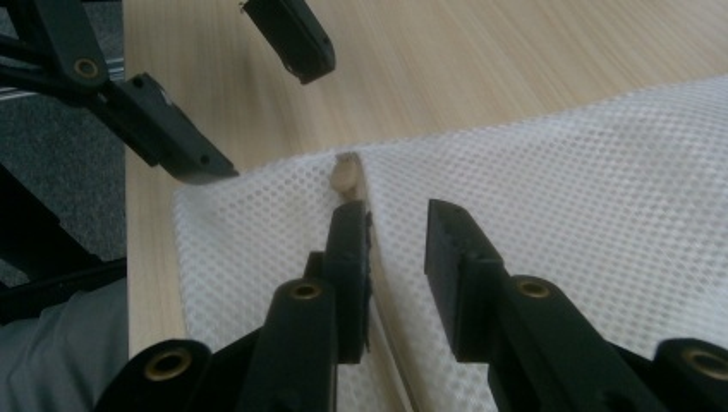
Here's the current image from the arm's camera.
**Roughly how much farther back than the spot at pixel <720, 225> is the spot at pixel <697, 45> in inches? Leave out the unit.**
2.3

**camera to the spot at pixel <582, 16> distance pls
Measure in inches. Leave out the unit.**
8.7

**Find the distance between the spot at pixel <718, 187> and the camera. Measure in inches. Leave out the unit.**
6.3

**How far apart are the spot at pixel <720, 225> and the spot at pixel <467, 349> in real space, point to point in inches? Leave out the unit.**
5.9

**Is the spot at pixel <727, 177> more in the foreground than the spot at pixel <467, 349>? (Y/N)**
N

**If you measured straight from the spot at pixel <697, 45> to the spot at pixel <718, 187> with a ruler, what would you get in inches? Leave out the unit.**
4.1

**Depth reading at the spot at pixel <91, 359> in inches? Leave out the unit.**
7.2

